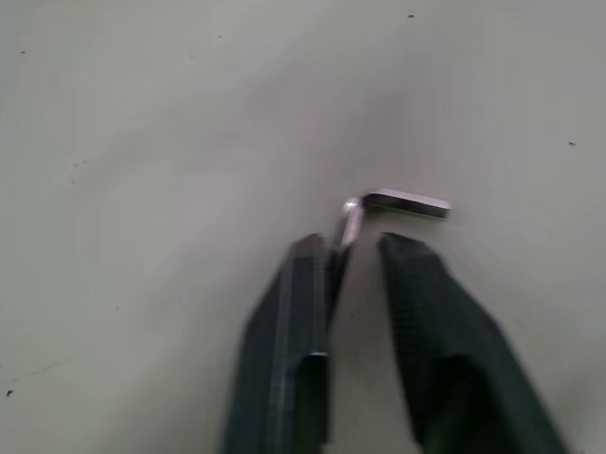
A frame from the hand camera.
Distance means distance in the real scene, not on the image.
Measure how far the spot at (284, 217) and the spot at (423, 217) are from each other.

The spot at (284, 217) and the spot at (423, 217) are 4.0 cm apart.

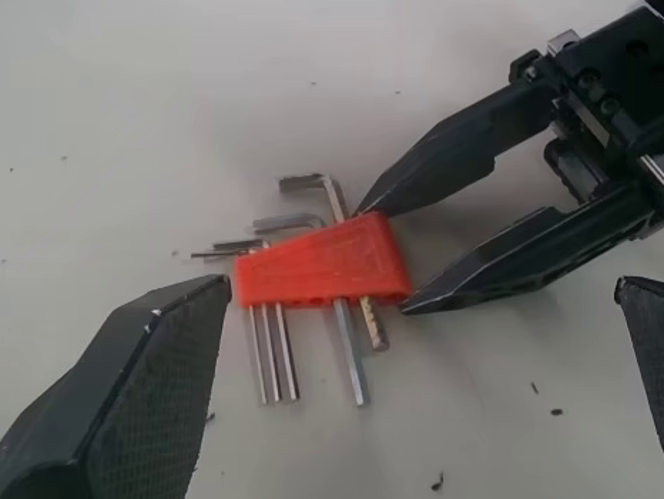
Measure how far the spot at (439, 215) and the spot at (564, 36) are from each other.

The spot at (439, 215) and the spot at (564, 36) are 6.8 cm apart.

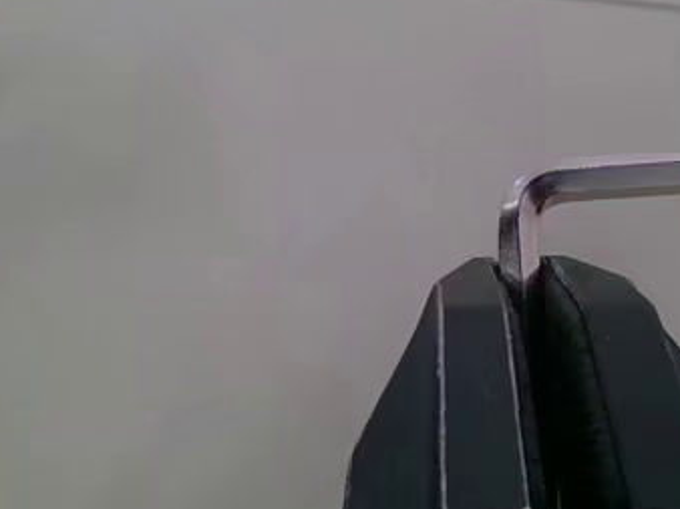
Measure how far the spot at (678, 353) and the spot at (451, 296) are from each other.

The spot at (678, 353) and the spot at (451, 296) are 2.3 cm apart.

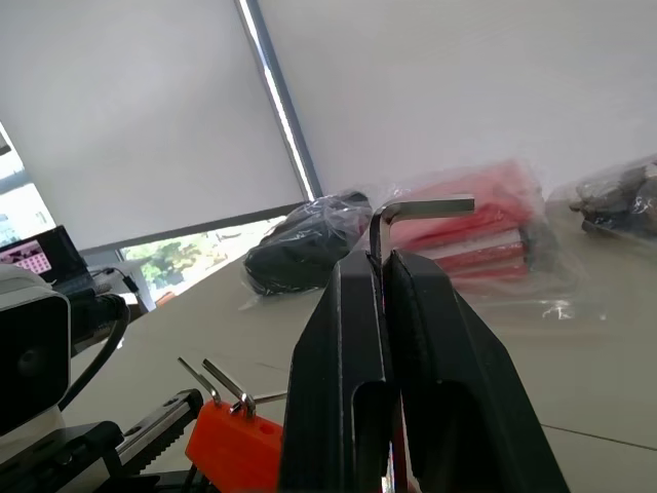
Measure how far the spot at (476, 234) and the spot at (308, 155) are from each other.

The spot at (476, 234) and the spot at (308, 155) are 60.5 cm apart.

